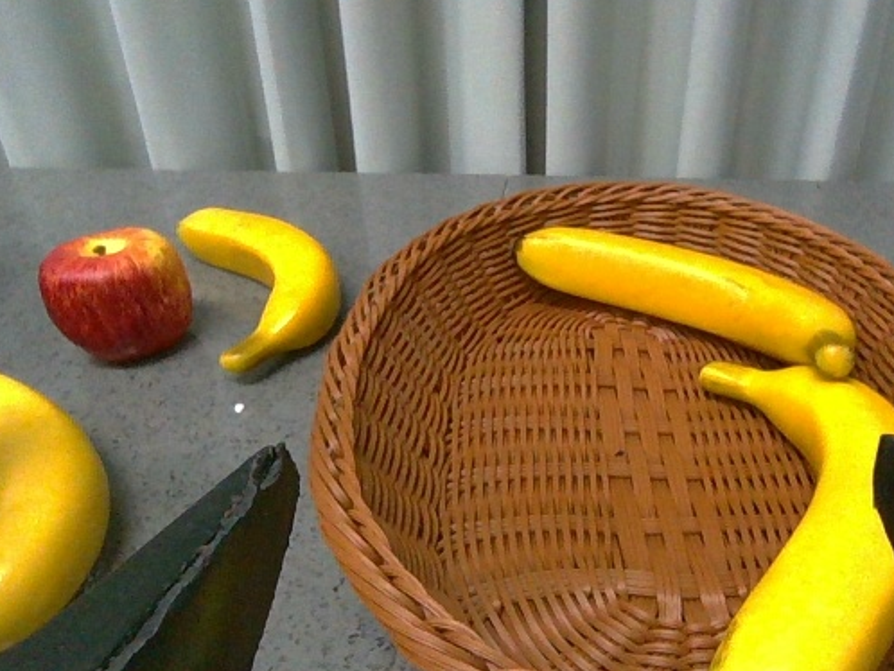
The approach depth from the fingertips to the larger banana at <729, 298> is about 23 cm.
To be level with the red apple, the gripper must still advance 24 cm.
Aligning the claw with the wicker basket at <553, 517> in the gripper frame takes 1 cm right and 15 cm down.
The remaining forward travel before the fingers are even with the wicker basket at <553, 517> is 12 cm.
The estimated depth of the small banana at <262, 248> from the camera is 45 cm.
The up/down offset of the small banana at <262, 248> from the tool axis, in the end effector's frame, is 13 cm down.
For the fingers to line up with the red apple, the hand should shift 21 cm left.
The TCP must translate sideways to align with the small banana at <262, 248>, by 16 cm left.
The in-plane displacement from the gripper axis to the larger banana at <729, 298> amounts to 10 cm right and 11 cm down.
